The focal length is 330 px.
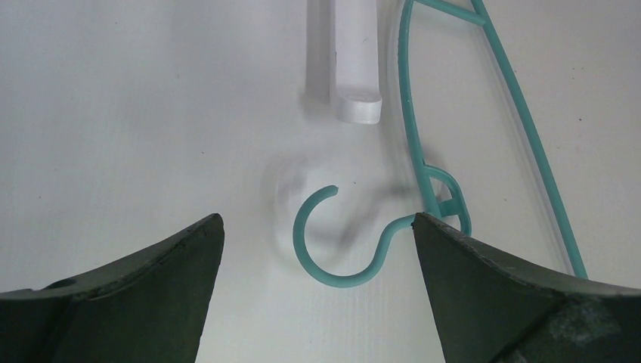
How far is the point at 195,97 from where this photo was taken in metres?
0.215

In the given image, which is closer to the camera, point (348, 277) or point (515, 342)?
point (515, 342)

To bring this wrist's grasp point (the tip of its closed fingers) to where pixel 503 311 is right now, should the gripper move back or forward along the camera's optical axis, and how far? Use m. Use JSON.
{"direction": "back", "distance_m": 0.073}

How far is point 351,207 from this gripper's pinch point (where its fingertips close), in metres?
0.072

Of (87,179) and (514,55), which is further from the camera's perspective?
(514,55)

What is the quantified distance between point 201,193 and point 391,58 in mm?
165

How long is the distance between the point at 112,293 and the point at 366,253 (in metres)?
0.165

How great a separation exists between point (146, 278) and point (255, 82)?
0.548 feet

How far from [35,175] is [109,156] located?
42mm

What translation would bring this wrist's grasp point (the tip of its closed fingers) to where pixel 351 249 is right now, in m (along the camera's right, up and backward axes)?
(0.021, -0.026, -0.065)

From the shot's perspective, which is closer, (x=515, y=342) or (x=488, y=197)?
(x=515, y=342)

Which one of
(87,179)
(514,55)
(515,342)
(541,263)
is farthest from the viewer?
(514,55)

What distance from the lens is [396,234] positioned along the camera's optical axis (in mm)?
221

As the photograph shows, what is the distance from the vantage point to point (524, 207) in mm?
237

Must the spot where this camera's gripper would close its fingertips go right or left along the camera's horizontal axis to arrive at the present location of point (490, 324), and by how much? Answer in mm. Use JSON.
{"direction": "right", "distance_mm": 45}

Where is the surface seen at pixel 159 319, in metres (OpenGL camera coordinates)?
(-0.045, -0.038, -0.090)

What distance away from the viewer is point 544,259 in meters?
0.234

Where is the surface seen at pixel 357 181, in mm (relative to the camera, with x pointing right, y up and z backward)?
(24, 1, -222)

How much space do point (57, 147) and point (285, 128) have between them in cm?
14.0

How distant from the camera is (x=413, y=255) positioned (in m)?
0.220

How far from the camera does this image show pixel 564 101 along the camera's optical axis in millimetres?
257

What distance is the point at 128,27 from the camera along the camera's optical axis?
0.706ft

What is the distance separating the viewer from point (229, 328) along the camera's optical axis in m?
0.196

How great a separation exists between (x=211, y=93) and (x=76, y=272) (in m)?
0.135

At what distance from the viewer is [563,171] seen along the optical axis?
247 mm

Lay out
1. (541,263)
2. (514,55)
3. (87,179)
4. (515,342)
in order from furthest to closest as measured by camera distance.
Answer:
(514,55)
(541,263)
(87,179)
(515,342)

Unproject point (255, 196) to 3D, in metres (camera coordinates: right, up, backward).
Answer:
(-0.043, -0.009, -0.210)
